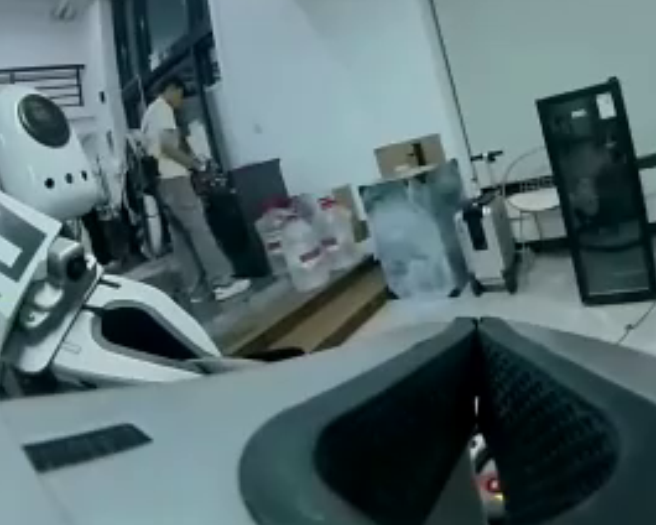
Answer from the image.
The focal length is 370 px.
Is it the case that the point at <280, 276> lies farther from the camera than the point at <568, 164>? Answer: yes
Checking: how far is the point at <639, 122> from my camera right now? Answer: 1.69 m
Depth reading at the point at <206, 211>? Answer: 3.31 m
